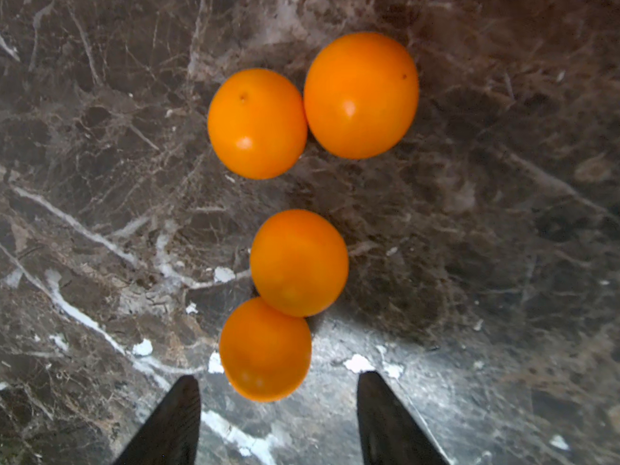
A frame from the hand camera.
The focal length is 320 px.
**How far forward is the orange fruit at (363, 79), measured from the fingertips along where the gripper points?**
The orange fruit at (363, 79) is 2.8 centimeters ahead.

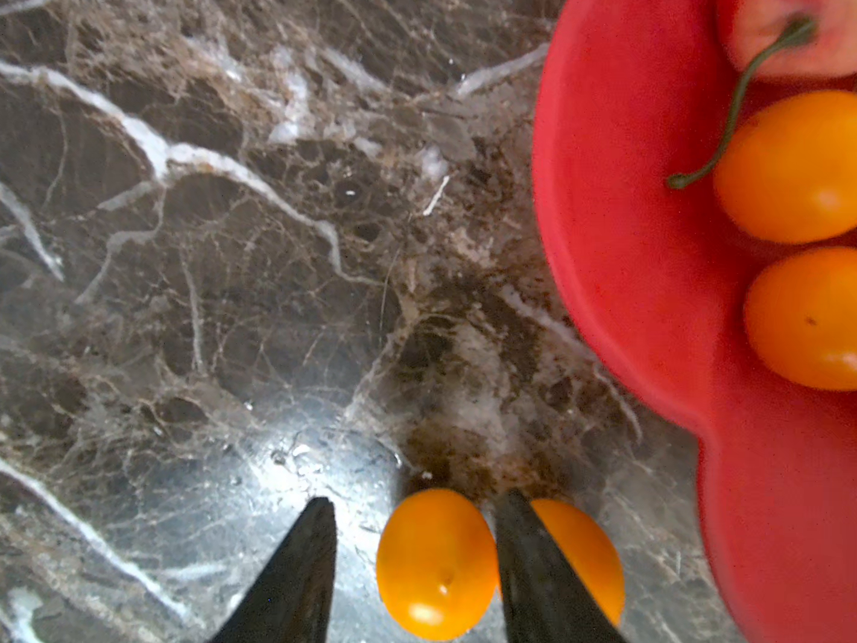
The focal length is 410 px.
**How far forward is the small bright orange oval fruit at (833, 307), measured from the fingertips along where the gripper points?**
The small bright orange oval fruit at (833, 307) is 2.0 centimeters ahead.

